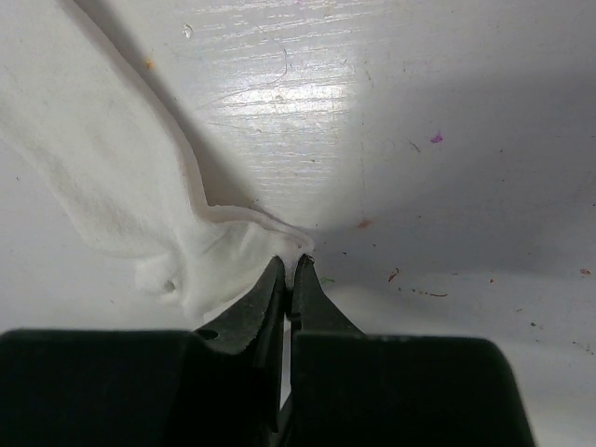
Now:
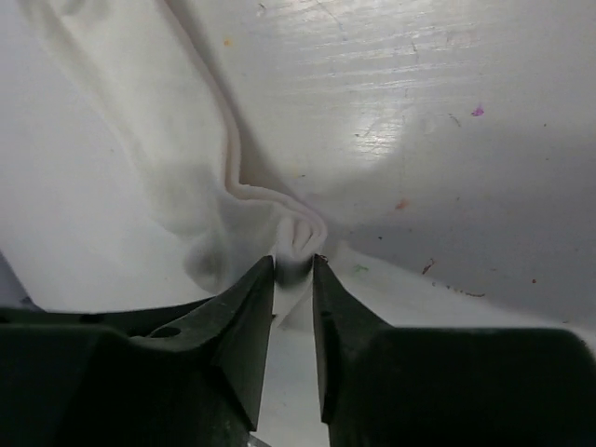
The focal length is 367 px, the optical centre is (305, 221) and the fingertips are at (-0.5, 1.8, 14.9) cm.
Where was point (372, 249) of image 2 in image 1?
[337, 263]
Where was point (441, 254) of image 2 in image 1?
[406, 264]
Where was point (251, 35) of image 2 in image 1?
[180, 57]
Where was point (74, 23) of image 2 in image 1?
out of view
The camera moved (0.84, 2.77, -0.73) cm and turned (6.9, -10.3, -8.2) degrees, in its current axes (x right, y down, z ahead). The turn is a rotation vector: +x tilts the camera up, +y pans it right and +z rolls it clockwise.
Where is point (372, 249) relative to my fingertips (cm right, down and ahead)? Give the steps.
In image 1: (337, 263)
Lens distortion: small
Corrected for the turn = (337, 263) rotated by (-6.9, 10.3, 8.2) degrees = (397, 320)
Parallax in y = 320 - 249 = 71 px
Pixels from centre = 320 - 221 = 99 px
Depth = (focal length * move down - pixels from centre * move ahead) / parallax = (367 * 2.77 - 99 * (-0.73)) / 71 = (1016.59 - (-72.27)) / 71 = 1088.86 / 71 = 15.3 cm
Right of the camera = (x - centre x) * depth / focal length = (372 - 305) * 15.3 / 367 = 2.8 cm
Down from the camera = (y - centre y) * depth / focal length = (249 - 221) * 15.3 / 367 = 1.2 cm
Offset = (right, down, depth) - fingertips = (2.8, 1.2, 15.3) - (-0.5, 1.8, 14.9) = (3.3, -0.6, 0.4) cm
Between the fingers? maybe
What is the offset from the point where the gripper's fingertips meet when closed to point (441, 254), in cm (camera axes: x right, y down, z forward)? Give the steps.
In image 1: (406, 264)
Lens distortion: small
Corrected for the turn = (406, 264) rotated by (-6.9, 10.3, 8.2) degrees = (474, 335)
Parallax in y = 335 - 254 = 81 px
Pixels from centre = 335 - 221 = 114 px
Depth = (focal length * move down - pixels from centre * move ahead) / parallax = (367 * 2.77 - 114 * (-0.73)) / 81 = (1016.59 - (-83.22)) / 81 = 1099.81 / 81 = 13.6 cm
Right of the camera = (x - centre x) * depth / focal length = (441 - 305) * 13.6 / 367 = 5.0 cm
Down from the camera = (y - centre y) * depth / focal length = (254 - 221) * 13.6 / 367 = 1.2 cm
Offset = (right, down, depth) - fingertips = (5.0, 1.2, 13.6) - (-0.5, 1.8, 14.9) = (5.5, -0.6, -1.3) cm
Between the fingers? no
